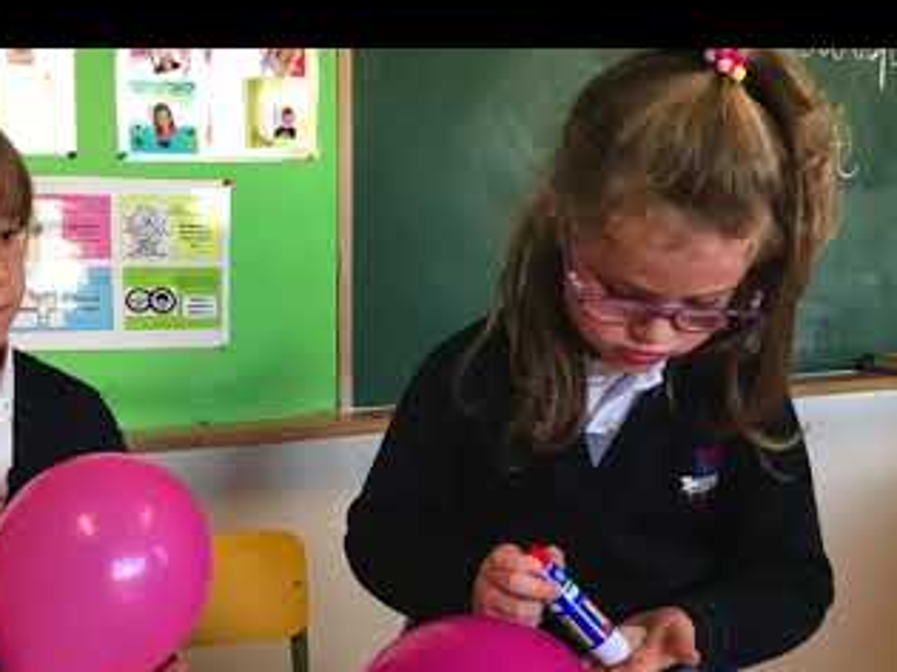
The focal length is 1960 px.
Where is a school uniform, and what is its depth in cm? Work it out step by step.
Pixel: (602, 522)
Opposite edges: (385, 448), (830, 596)
Apparent span = √((830 - 385)² + (596 - 448)²) = 469 px
Actual span ≈ 36.6 cm
Distance from the camera = focal length × actual span / apparent span = 1960 × 36.6 / 469 = 153.0 cm
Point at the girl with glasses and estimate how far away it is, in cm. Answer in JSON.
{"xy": [636, 397], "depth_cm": 151.2}
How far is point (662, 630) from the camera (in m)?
1.371
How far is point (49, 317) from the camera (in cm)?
188.1
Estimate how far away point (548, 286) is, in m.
1.511
